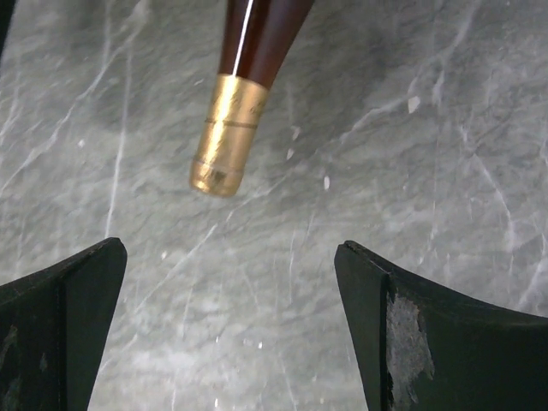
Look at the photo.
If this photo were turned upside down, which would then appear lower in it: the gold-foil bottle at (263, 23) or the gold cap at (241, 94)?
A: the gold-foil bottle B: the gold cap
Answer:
A: the gold-foil bottle
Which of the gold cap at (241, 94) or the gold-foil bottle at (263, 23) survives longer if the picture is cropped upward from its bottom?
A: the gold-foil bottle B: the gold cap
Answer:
A: the gold-foil bottle
